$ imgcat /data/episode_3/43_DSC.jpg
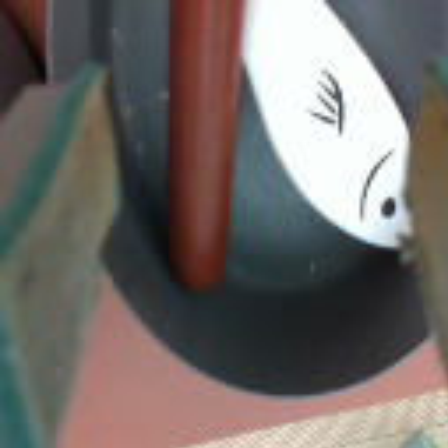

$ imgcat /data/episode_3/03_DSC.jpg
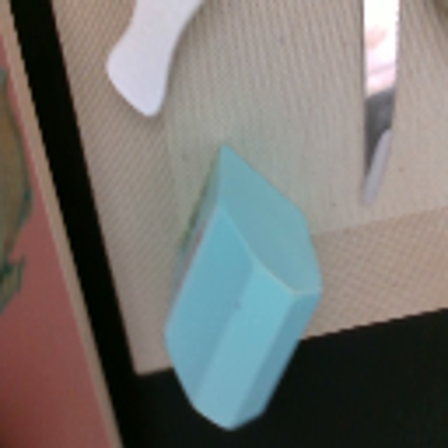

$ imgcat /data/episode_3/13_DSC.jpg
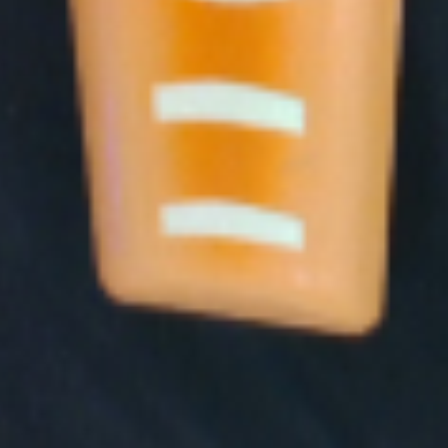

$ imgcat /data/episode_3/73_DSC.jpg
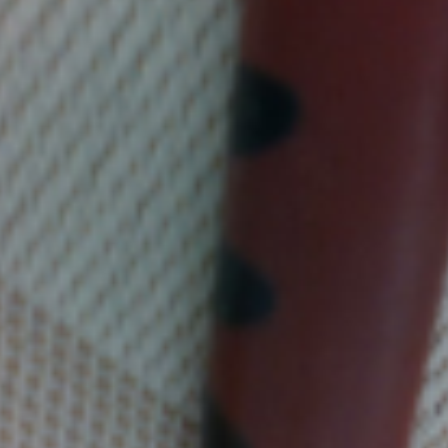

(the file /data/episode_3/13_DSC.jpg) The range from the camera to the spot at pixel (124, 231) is 5 in.
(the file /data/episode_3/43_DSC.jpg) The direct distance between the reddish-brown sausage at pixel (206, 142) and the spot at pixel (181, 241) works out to 1 in.
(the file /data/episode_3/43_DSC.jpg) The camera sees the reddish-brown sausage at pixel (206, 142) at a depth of 5 in.
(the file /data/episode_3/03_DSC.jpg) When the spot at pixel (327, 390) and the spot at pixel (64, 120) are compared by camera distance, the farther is the spot at pixel (327, 390).
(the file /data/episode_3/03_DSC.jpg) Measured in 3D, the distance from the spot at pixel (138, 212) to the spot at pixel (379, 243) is 5 in.
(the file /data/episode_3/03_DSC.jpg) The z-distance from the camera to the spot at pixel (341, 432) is 10 in.
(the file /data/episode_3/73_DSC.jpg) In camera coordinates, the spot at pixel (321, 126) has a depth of 2 in.
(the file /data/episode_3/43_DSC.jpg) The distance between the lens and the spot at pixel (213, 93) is 4 in.
